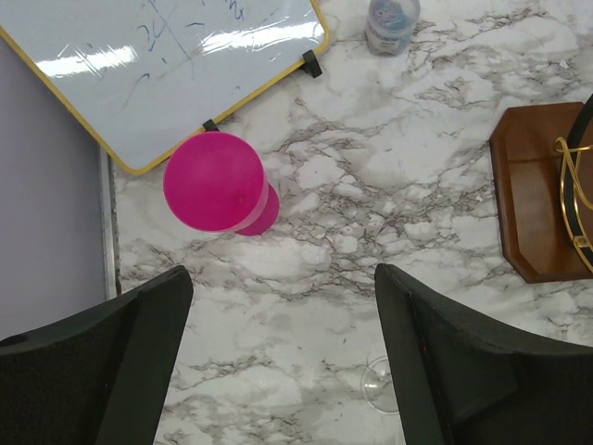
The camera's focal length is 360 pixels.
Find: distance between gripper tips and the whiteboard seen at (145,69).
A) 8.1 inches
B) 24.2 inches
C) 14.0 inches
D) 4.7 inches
C)
